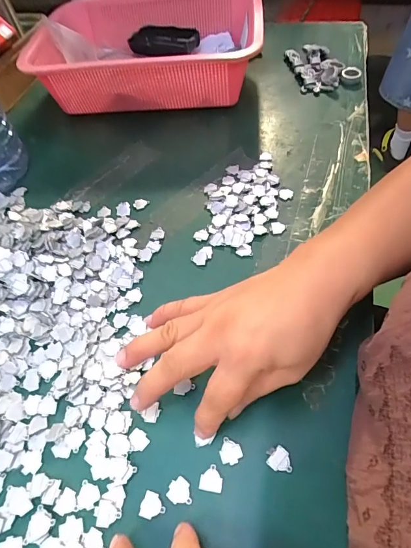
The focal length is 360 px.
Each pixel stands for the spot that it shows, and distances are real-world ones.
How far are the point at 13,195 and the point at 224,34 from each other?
1.273ft

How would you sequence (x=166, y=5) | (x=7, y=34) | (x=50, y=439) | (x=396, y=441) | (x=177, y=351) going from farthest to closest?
1. (x=166, y=5)
2. (x=7, y=34)
3. (x=50, y=439)
4. (x=177, y=351)
5. (x=396, y=441)

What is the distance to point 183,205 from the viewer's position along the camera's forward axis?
0.386m

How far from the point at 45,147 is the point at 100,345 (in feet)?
0.992

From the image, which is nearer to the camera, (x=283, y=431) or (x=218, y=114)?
(x=283, y=431)

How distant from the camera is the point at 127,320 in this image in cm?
30.9

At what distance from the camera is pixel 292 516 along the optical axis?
22.4 centimetres

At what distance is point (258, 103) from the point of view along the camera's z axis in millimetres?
495

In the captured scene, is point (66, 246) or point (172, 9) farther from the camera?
point (172, 9)

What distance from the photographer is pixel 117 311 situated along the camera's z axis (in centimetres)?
31.5

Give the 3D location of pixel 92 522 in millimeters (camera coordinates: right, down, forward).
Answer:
(-70, 154, 230)

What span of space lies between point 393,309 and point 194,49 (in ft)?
1.542

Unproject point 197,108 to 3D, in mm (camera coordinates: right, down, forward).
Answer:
(-11, -218, 474)

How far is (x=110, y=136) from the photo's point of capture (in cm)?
47.7

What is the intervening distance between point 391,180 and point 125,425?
0.277 metres

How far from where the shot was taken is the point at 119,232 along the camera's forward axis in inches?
14.46

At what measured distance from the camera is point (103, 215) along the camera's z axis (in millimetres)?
384

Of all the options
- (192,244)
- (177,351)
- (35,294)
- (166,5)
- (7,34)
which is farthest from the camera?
(166,5)

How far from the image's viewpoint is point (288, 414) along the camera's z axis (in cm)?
25.6

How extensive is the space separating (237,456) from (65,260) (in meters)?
0.222

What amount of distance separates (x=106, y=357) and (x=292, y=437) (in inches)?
5.80

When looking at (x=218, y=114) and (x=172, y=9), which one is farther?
(x=172, y=9)

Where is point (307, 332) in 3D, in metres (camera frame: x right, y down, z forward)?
(0.060, 0.034, 0.217)
